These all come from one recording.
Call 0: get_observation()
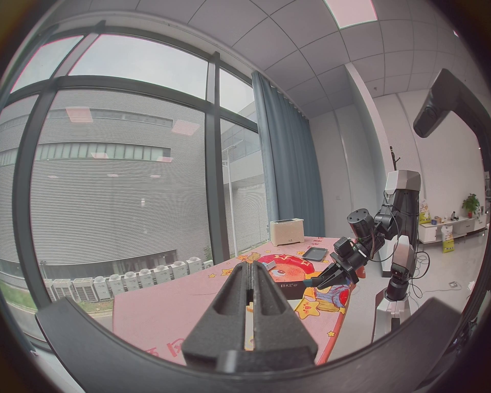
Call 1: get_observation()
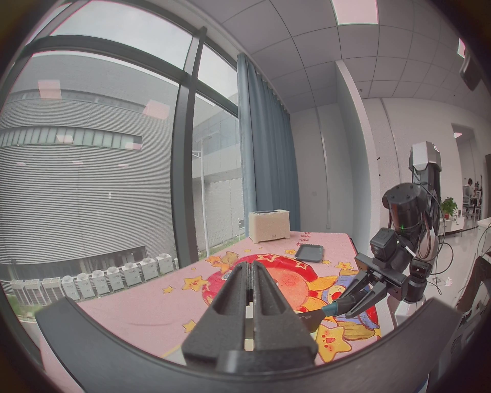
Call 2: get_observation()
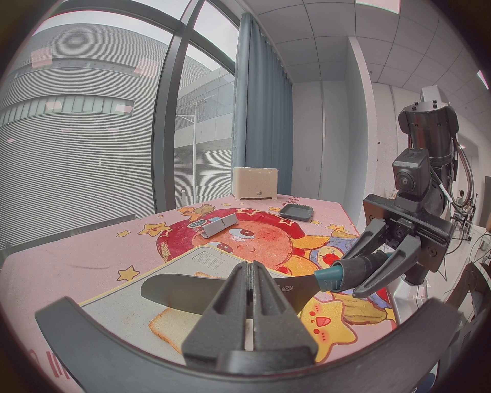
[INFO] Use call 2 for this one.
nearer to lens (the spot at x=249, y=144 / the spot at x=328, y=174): spot at x=249, y=144
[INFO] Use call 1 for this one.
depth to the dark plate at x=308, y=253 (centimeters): 52
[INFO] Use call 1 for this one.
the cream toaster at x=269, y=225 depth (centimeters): 72
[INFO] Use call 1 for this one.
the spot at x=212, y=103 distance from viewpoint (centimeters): 111
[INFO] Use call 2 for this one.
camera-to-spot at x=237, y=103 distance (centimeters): 101
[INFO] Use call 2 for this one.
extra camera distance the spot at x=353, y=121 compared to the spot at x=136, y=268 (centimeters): 142
